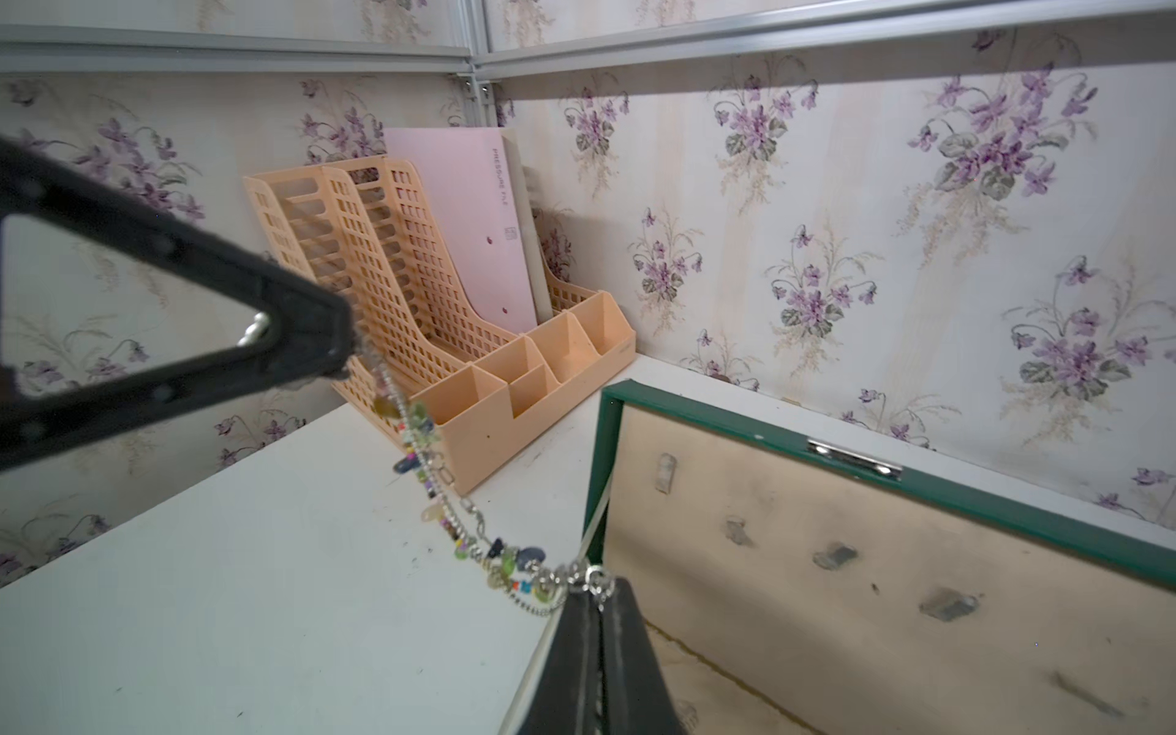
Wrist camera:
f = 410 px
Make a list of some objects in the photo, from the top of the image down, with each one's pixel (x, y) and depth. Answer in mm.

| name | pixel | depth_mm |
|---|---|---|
| pink folder | [463, 173] | 459 |
| green jewelry box | [783, 580] | 194 |

